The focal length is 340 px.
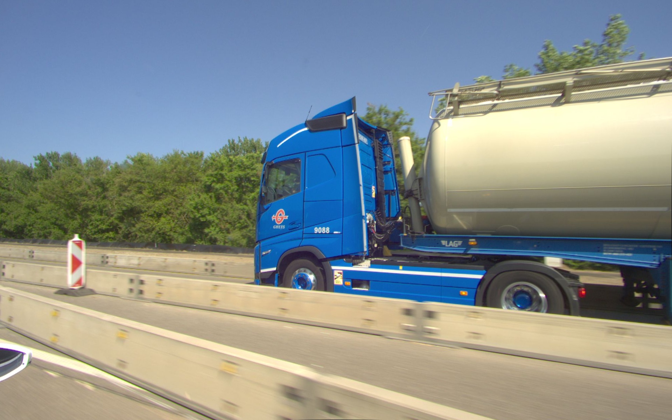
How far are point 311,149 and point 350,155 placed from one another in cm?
85

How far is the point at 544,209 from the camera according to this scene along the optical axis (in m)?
5.12

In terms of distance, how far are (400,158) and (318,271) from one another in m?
3.40

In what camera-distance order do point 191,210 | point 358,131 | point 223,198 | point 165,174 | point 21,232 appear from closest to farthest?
point 358,131
point 191,210
point 223,198
point 165,174
point 21,232

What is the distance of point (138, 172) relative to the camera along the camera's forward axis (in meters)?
34.0

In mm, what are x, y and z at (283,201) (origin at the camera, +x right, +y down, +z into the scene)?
(-1046, -280, 6777)

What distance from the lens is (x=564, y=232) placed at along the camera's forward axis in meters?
5.29

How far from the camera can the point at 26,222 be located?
37.3 m

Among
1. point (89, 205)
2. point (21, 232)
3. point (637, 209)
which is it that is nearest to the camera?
point (637, 209)

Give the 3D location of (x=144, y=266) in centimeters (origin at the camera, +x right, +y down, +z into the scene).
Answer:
(-753, 190, 1349)

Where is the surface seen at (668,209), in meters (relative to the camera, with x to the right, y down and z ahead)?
(4.41, -0.09, 4.56)

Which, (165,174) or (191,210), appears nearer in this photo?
(191,210)

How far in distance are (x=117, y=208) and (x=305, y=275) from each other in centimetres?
2989

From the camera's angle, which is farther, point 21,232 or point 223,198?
point 21,232

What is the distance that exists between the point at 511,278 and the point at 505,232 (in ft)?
2.72

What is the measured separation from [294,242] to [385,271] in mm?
1913

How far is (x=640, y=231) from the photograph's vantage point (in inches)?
193

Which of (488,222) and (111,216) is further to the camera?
(111,216)

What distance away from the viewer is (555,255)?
5355mm

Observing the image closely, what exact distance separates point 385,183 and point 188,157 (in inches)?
1119

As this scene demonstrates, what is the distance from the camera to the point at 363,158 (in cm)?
626

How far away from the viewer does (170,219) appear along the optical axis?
29050mm

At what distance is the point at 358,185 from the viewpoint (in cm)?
625
